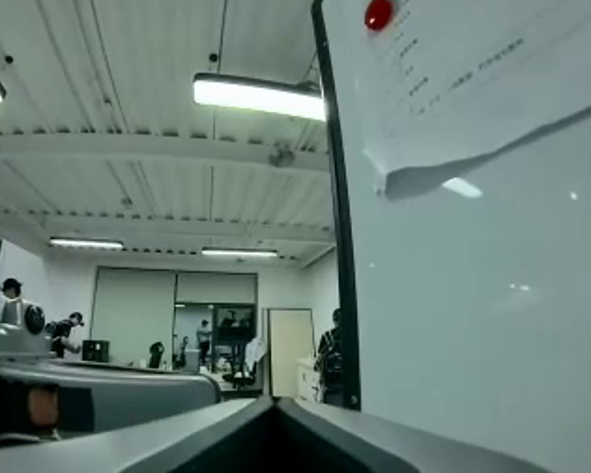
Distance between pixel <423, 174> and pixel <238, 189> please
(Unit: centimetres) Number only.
325
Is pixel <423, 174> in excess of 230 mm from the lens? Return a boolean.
False
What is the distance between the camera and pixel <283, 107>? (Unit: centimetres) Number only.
164
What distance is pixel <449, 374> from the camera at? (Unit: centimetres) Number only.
11
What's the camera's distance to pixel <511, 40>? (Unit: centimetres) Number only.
10
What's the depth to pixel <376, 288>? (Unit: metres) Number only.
0.18
